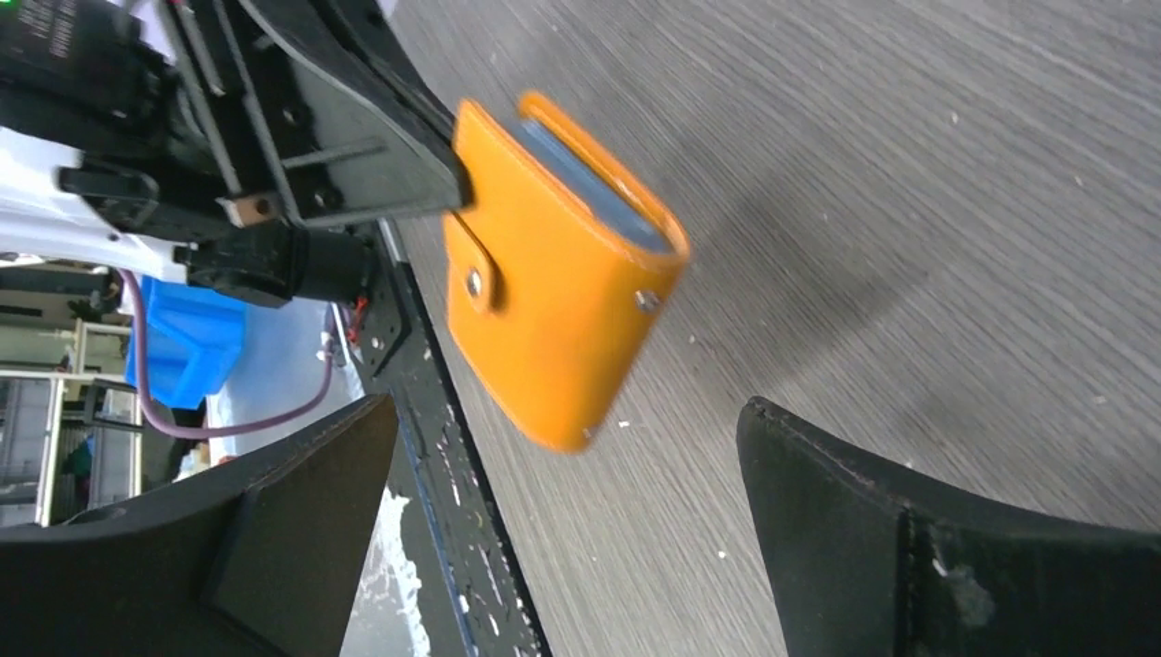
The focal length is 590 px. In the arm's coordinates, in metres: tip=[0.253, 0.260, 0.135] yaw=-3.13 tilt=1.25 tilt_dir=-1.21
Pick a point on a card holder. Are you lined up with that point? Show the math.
Card holder: pixel (566, 242)
Spot straight below the gripper: (789, 431)
Offset right in the picture: about 0.001 m
Offset up in the picture: about 0.044 m
Picture right, in the arm's axes = (cos(yaw), sin(yaw)) = (cos(-3.13), sin(-3.13)) = (-1.000, -0.012)
Picture up, in the arm's axes = (-sin(yaw), cos(yaw)) = (0.012, -1.000)
Move = offset right * picture right + offset up * picture up = 0.001 * (-1.000, -0.012) + 0.044 * (0.012, -1.000) = (0.000, -0.044) m
New position = tip + move = (0.253, 0.260) + (0.000, -0.044) = (0.253, 0.216) m
Length of the move = sqrt(0.000^2 + (-0.044)^2) = 0.044 m
Lined up (within 0.02 m)? 0.044 >= 0.02, so no
